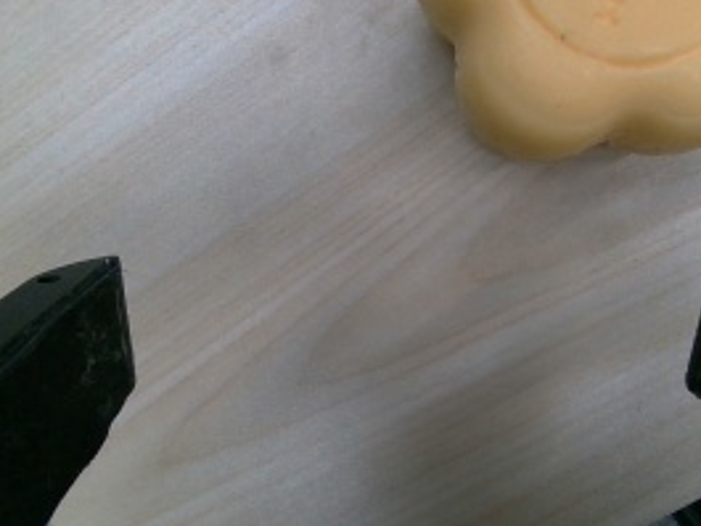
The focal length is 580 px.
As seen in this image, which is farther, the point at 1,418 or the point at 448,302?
the point at 448,302

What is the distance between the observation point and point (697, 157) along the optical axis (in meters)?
0.12

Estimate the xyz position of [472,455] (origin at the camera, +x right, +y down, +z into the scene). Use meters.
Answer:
(0.028, 0.045, 0.130)

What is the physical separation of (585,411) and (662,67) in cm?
7.6

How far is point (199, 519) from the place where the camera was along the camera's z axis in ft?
0.46

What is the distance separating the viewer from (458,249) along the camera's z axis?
0.13 meters

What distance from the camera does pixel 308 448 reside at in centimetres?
13.5

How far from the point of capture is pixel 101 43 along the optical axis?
13.3 cm

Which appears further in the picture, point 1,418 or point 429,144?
point 429,144

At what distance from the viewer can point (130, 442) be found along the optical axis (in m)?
0.14

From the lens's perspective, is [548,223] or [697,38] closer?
[697,38]

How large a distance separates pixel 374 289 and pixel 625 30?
71 millimetres

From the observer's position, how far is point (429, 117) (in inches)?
4.94

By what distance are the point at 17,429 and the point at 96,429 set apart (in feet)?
0.06

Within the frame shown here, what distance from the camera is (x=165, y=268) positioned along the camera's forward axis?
136mm

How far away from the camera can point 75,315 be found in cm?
7.8

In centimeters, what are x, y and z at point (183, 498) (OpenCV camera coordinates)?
(-4.1, 5.8, 14.0)

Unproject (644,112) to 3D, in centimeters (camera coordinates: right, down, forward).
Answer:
(4.6, -2.4, 8.9)

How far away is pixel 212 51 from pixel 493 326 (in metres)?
0.09

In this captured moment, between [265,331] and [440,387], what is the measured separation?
42mm

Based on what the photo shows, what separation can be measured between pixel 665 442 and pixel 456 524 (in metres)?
0.05
